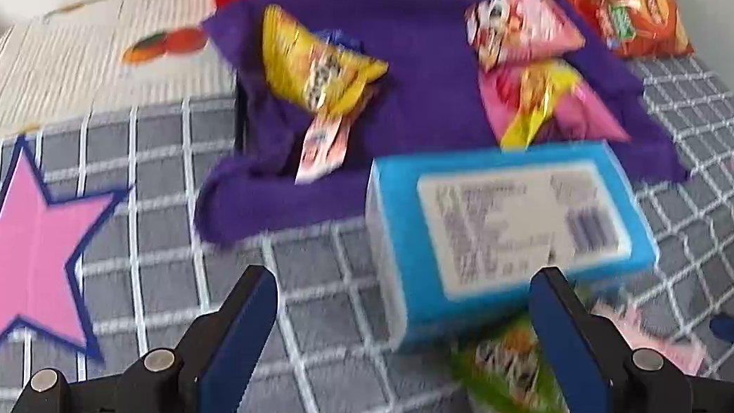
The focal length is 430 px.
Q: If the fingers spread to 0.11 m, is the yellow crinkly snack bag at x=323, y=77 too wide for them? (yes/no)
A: no
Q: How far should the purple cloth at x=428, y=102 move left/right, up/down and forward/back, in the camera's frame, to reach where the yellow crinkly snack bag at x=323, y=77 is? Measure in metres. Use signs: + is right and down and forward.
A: [-0.070, -0.007, -0.071]
